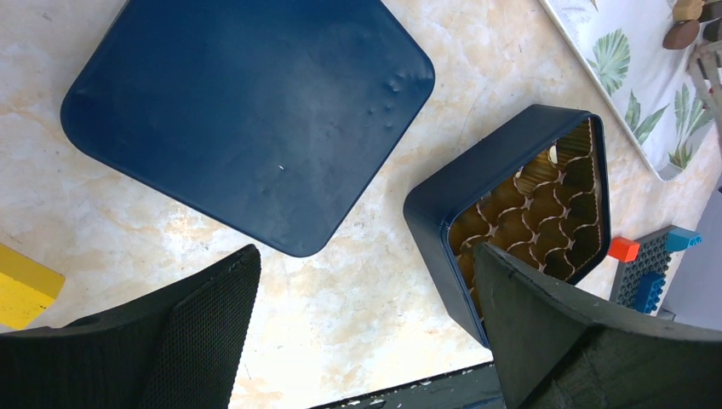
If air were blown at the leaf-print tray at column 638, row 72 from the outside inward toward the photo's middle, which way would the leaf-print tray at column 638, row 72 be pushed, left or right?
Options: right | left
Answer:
left
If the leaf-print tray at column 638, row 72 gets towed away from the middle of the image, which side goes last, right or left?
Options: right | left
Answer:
left
